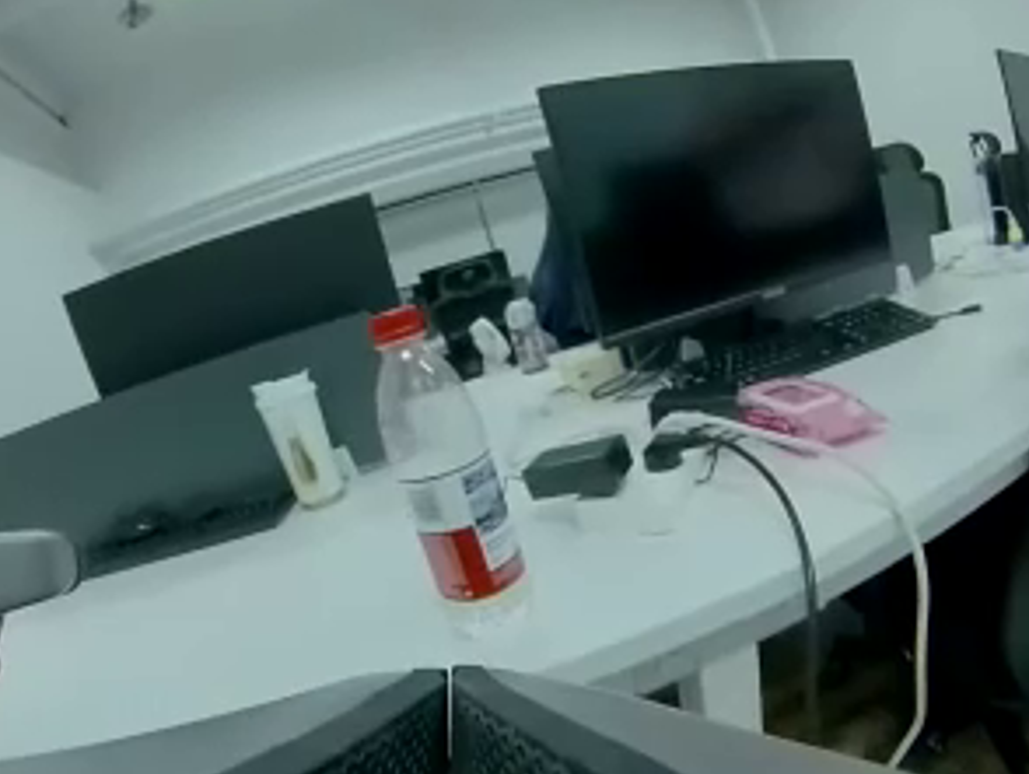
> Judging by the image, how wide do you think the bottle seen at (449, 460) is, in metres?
I'd put it at 0.061 metres.
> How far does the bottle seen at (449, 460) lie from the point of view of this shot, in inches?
Maybe 12.5 inches.
